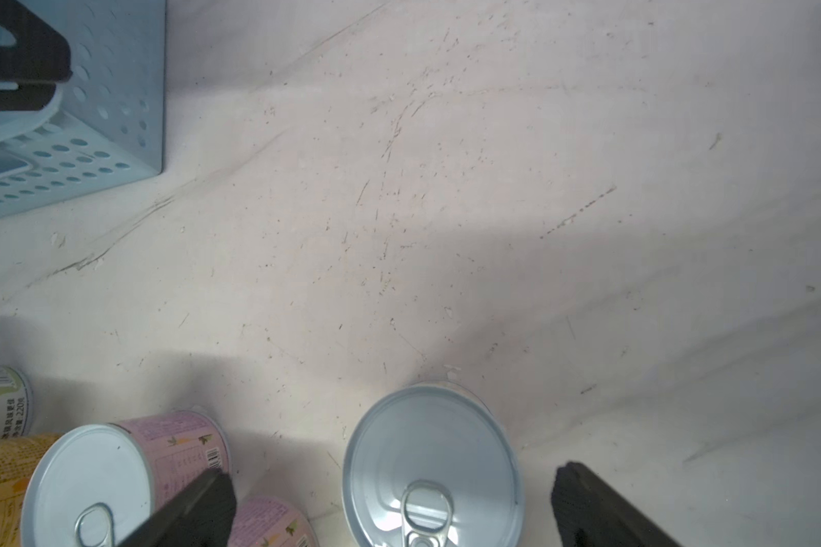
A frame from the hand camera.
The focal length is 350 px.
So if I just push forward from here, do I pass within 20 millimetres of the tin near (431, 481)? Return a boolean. false
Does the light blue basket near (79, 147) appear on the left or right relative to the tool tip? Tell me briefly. I'd say left.
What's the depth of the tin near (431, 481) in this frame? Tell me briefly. It's roughly 146 millimetres from the lens.
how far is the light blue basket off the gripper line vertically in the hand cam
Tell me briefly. It's 62 millimetres up.
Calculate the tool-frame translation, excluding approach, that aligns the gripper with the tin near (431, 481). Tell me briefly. You'd move 17 millimetres right and 46 millimetres down.
